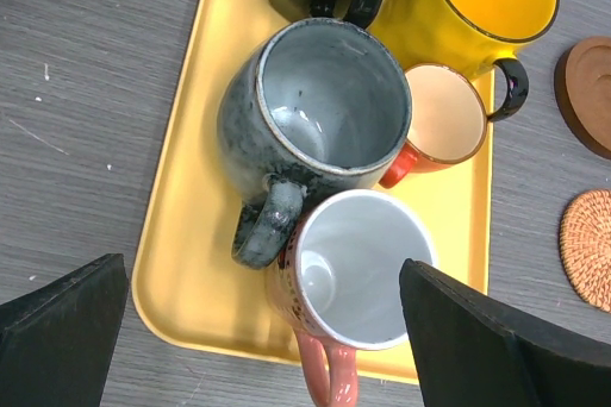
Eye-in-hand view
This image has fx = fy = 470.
To line up with the round orange-brown woven coaster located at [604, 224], the gripper must shift right.
For the fingertips to be even with the round orange-brown woven coaster, the arm must advance 138 mm.
The forward offset of the yellow tray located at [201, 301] from the gripper's fingertips along the gripper's pointing direction is 47 mm.
With respect to the gripper tips, the lateral displacement of the yellow tray is 36 mm left.
The lateral correction needed for the pink handle located at [334, 390] is to the right.
